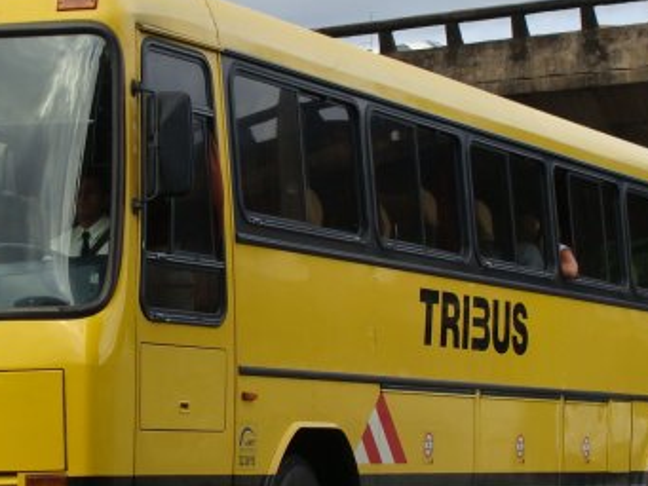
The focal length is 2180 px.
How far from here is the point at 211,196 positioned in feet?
34.4

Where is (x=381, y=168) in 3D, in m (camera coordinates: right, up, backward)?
(0.32, 0.42, -12.37)

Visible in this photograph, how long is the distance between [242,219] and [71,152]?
1.31 m

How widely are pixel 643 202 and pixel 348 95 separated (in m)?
5.00

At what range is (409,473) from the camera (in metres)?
12.3

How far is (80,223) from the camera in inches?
377

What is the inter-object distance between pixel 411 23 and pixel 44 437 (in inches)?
924

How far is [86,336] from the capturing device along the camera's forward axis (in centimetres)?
935

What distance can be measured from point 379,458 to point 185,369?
2.21 meters

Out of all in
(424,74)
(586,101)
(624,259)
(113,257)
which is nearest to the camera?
(113,257)

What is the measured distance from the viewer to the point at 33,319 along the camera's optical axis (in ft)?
30.9

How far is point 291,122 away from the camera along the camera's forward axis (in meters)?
11.5

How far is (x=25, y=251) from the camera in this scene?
9530 mm

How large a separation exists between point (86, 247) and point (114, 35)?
1.03m

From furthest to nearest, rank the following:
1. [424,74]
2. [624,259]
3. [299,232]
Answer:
[624,259], [424,74], [299,232]

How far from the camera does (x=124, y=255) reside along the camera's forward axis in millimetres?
9589

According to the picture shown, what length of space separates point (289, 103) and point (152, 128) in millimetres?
1734

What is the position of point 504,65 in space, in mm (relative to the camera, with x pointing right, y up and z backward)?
(2631, 2592, -32148)

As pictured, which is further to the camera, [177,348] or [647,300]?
[647,300]

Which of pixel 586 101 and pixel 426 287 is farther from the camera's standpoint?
pixel 586 101

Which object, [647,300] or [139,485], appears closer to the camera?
[139,485]

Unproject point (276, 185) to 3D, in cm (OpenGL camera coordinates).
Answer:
(-24, 30, -1116)

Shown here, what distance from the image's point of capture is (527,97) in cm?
3224
